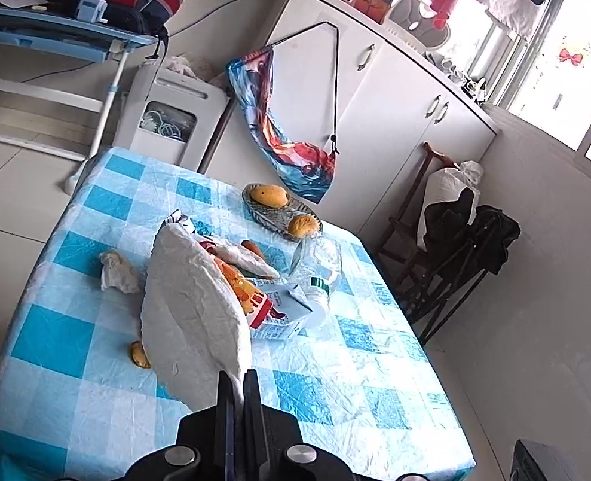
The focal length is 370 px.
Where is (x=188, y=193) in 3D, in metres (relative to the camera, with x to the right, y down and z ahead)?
(-0.155, -0.071, 0.526)

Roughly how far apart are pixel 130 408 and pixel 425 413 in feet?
1.086

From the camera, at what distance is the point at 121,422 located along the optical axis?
20.0 centimetres

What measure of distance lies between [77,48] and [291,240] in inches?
34.87

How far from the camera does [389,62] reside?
1.349m

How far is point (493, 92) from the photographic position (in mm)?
1784

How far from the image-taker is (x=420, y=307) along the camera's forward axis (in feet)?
5.137

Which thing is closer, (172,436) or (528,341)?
(172,436)

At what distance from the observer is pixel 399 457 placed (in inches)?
11.97

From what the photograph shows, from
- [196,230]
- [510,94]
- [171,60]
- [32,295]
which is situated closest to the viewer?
[32,295]

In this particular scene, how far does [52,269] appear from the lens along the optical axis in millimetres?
271

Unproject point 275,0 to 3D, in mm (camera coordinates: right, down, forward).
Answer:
(-36, -1014, 1314)

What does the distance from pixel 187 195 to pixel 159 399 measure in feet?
1.128

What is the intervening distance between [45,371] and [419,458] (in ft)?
1.154

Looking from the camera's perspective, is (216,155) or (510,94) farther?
(510,94)

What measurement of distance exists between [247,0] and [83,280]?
1.442 meters

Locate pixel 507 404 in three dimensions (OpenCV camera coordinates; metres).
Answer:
(0.923, 0.629, 1.252)

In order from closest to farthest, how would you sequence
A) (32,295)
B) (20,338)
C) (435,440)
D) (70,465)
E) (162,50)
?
1. (70,465)
2. (20,338)
3. (32,295)
4. (435,440)
5. (162,50)

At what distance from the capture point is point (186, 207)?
0.489 meters

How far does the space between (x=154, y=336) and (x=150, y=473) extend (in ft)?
0.298

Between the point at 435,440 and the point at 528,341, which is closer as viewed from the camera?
the point at 435,440

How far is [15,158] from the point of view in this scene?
3.556 ft

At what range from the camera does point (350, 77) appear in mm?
1347
